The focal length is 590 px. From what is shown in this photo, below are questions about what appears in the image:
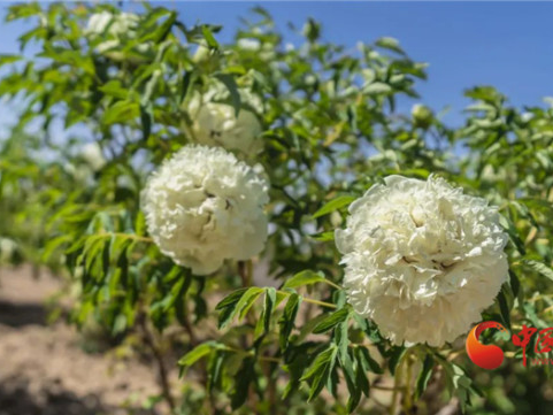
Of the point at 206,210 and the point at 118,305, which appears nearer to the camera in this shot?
the point at 206,210

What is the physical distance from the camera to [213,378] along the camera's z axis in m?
1.54

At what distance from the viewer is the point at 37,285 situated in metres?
9.14

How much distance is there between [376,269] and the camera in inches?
41.3

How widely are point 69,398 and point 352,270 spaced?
12.7ft

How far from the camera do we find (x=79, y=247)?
5.21ft

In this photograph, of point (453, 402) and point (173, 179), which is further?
point (453, 402)

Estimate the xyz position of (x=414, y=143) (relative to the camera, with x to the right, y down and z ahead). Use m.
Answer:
(0.39, -0.18, 1.65)

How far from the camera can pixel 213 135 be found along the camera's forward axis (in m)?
1.64

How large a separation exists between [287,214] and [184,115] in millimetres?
397

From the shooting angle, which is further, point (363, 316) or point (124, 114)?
point (124, 114)

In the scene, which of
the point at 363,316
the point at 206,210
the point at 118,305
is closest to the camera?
the point at 363,316

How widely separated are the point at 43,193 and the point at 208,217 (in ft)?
4.22

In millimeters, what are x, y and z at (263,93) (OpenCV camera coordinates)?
(-36, -332, 1727)

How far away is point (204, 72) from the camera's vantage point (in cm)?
161

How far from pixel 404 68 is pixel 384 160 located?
32cm

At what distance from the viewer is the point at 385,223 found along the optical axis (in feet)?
3.51

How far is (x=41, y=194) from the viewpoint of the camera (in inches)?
95.8

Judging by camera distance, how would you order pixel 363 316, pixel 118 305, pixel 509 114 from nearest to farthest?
pixel 363 316 < pixel 509 114 < pixel 118 305

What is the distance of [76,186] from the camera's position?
2.76m

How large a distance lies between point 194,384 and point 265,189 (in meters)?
2.49

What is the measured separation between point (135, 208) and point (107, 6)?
71cm

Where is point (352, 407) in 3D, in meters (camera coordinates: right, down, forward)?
(0.14, 0.38, 1.12)
